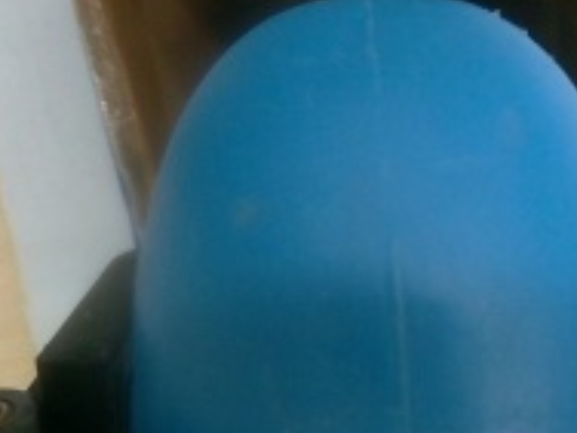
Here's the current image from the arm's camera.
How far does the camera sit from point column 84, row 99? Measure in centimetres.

29.6 centimetres.

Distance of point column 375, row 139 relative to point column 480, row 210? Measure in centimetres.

1.3 centimetres.

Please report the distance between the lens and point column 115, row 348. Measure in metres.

0.077 metres.

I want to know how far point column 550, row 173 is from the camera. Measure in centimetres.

7.3 centimetres.

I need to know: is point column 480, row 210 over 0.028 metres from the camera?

Yes.

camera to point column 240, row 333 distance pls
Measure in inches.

2.7 inches.

